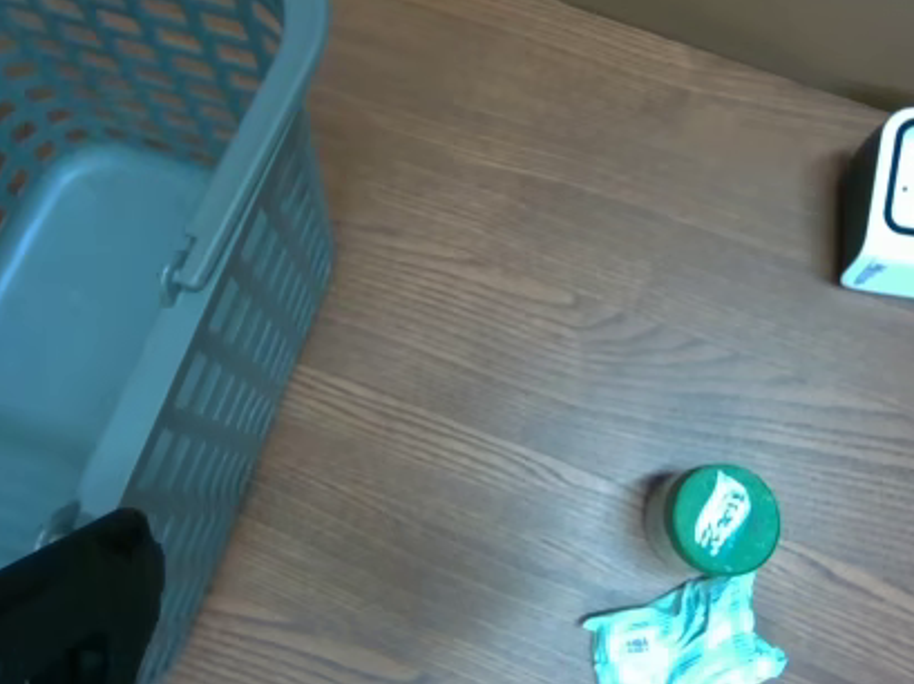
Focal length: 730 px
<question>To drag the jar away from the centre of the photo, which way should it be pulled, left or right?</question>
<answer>right</answer>
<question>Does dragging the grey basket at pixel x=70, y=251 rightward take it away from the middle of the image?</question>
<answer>no</answer>
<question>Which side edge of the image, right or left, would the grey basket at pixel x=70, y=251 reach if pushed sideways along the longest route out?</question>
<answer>right</answer>
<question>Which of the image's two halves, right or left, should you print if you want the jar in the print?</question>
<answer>right</answer>
